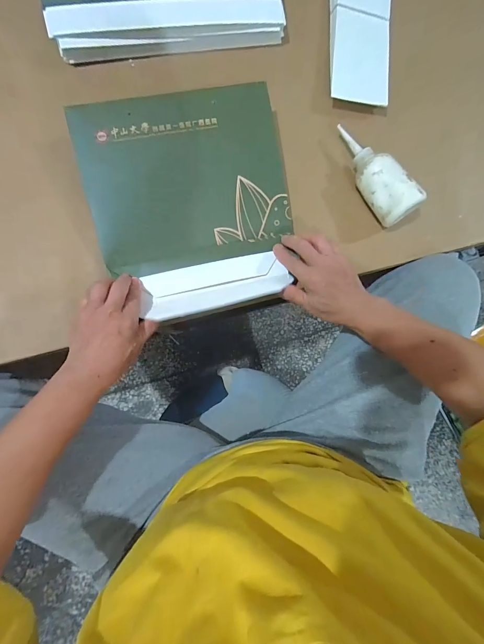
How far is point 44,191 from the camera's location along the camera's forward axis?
16.99 inches

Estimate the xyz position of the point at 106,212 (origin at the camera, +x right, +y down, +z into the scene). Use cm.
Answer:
(-17.9, -14.6, 39.7)

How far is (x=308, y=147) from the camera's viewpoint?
17.49 inches

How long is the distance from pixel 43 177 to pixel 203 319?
0.70 m

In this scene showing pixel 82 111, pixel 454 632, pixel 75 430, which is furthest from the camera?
pixel 82 111

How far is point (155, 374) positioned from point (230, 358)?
0.891 ft

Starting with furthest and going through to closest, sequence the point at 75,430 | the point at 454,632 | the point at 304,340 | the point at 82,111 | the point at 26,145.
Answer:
1. the point at 304,340
2. the point at 26,145
3. the point at 82,111
4. the point at 75,430
5. the point at 454,632

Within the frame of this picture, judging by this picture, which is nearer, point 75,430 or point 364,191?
point 75,430

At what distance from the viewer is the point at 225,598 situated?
18.3cm

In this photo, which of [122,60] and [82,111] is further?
[122,60]

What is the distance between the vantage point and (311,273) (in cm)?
38.9

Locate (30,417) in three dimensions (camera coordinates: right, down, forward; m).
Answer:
(-0.215, 0.097, 0.305)

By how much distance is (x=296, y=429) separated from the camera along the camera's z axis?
17.59 inches

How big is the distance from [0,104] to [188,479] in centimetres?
57.3

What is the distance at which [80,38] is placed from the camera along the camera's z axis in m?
0.41

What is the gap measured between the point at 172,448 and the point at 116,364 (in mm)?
171

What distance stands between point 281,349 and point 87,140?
0.89 m

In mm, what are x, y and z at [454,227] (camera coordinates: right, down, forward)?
(366, -163, 514)

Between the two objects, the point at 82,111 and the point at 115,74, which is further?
the point at 115,74

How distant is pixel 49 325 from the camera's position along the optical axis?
41.1 cm

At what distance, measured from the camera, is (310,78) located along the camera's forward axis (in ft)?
1.60

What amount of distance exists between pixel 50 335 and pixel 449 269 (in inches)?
22.15

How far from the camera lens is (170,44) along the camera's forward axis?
1.464 feet
